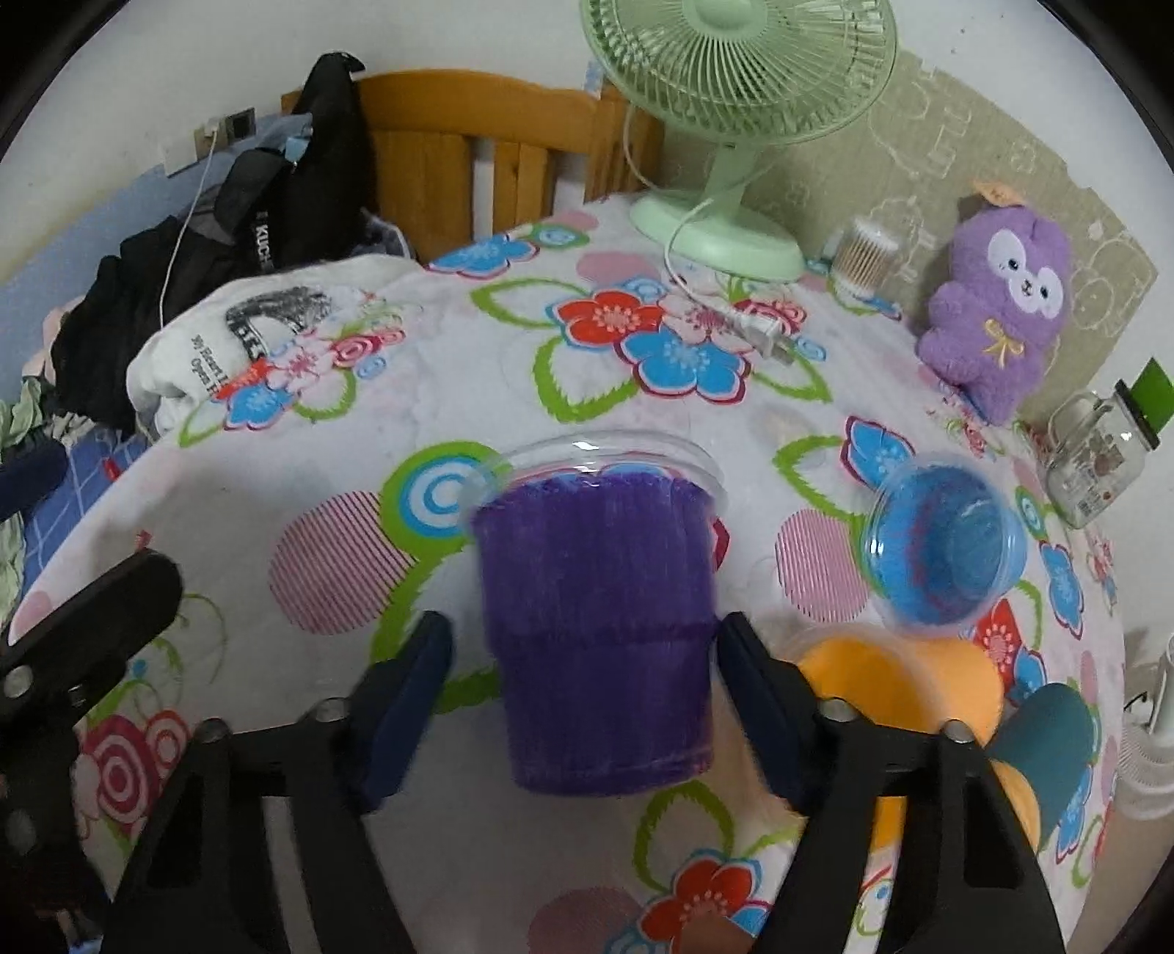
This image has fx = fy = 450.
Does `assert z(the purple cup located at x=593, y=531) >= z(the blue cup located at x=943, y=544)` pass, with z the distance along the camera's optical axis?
No
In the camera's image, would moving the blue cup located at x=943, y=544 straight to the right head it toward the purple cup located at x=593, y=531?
No
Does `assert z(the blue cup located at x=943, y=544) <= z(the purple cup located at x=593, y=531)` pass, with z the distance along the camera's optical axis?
No
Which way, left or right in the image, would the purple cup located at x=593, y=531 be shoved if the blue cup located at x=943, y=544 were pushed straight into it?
Left
